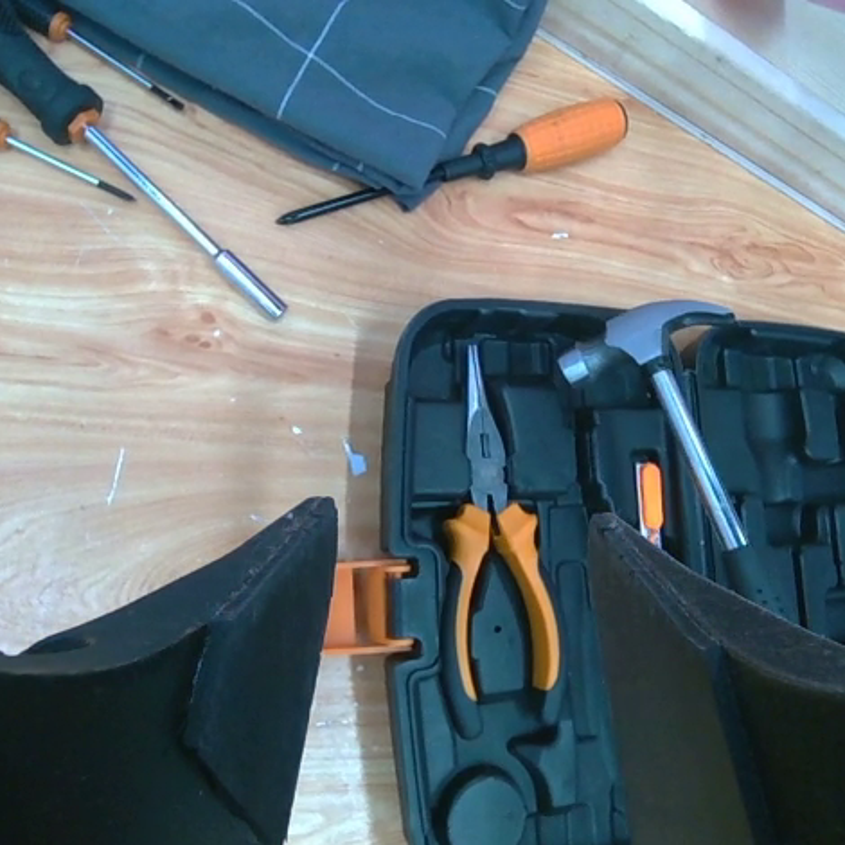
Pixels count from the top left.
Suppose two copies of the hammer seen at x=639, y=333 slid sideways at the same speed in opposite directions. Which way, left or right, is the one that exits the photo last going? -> left
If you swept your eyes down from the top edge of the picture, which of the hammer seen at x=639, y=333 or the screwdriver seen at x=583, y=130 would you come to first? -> the screwdriver
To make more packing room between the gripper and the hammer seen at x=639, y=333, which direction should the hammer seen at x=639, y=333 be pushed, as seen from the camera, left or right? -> right
